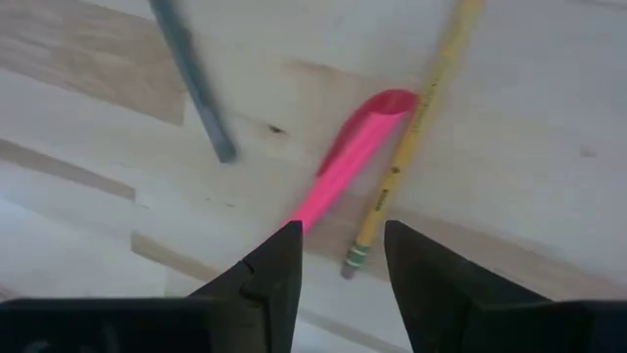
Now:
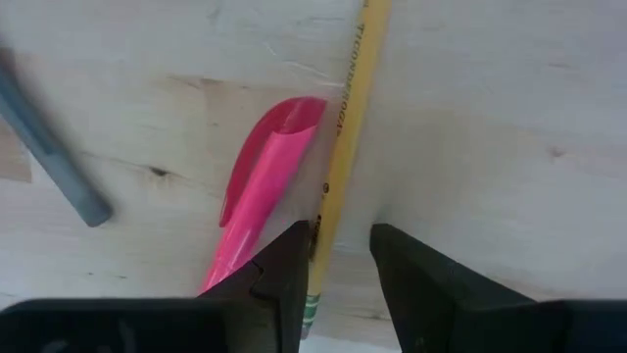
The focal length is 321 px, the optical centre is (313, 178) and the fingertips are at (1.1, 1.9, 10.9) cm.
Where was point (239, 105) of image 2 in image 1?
[344, 88]
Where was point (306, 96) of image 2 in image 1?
[400, 89]
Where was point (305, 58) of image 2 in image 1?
[403, 59]
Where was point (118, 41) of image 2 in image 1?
[267, 32]
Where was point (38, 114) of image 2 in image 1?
[201, 76]
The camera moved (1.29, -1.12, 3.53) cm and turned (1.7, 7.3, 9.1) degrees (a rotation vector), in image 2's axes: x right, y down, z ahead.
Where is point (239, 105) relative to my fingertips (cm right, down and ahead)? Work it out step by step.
Match in image 1: (344, 88)
Lens distortion: small
With the camera's turn undone = (344, 88) rotated by (-1.7, -7.3, -9.1) degrees = (289, 98)
Parallax in x = 289 - 239 = 50 px
Pixels from centre = 289 - 313 = -24 px
Depth = (focal length × move right - pixels from centre × move ahead) / parallax = (321 × 1.29 - (-24) × 3.53) / 50 = (414.09 - (-84.72)) / 50 = 498.81 / 50 = 10.0 cm
Right of the camera = (x - centre x) × depth / focal length = (239 - 313) × 10.0 / 321 = -2.3 cm
Down from the camera = (y - centre y) × depth / focal length = (105 - 178) × 10.0 / 321 = -2.3 cm
From the fingertips = (right, down, depth) - fingertips = (-2.3, -2.3, 10.0) - (1.1, 1.9, 10.9) = (-3.4, -4.2, -0.9) cm
If I closed now, would that point be between the fingertips? no
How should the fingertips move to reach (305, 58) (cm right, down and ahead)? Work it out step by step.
Match in image 1: (403, 59)
Lens distortion: small
With the camera's turn undone = (403, 59) rotated by (-1.7, -7.3, -9.1) degrees = (341, 63)
Parallax in x = 341 - 305 = 36 px
Pixels from centre = 341 - 313 = 28 px
Depth = (focal length × move right - pixels from centre × move ahead) / parallax = (321 × 1.29 - 28 × 3.53) / 36 = (414.09 - 98.84) / 36 = 315.25 / 36 = 8.8 cm
Right of the camera = (x - centre x) × depth / focal length = (305 - 313) × 8.8 / 321 = -0.2 cm
Down from the camera = (y - centre y) × depth / focal length = (58 - 178) × 8.8 / 321 = -3.3 cm
From the fingertips = (right, down, depth) - fingertips = (-0.2, -3.3, 8.8) - (1.1, 1.9, 10.9) = (-1.3, -5.2, -2.1) cm
If I closed now, would that point be between the fingertips? no
